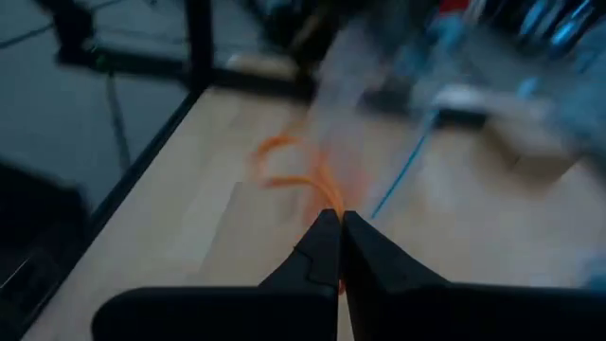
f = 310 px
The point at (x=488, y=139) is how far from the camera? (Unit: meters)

0.541

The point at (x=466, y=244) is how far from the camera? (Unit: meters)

0.378

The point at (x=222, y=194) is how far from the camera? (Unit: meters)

0.387

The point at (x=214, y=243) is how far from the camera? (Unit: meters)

0.332

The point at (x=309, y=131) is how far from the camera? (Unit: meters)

0.519

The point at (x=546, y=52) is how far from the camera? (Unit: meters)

3.820

